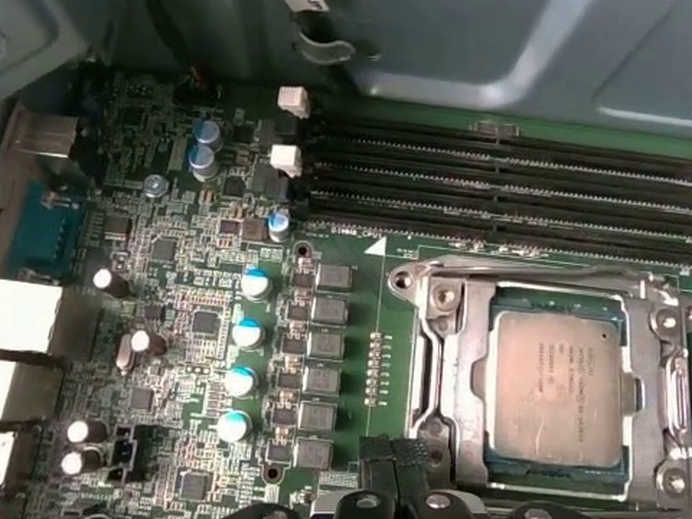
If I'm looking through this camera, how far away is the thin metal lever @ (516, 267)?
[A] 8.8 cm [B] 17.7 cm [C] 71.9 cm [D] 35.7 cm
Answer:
B
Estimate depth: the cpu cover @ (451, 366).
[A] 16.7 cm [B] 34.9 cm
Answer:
A
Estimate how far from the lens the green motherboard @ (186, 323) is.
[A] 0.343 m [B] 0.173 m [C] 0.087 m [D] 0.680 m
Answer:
B
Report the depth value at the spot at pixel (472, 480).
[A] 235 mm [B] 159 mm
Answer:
B
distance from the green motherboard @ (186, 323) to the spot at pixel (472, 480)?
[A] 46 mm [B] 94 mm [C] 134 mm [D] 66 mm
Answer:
B
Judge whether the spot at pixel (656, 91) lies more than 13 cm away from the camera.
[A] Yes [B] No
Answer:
A
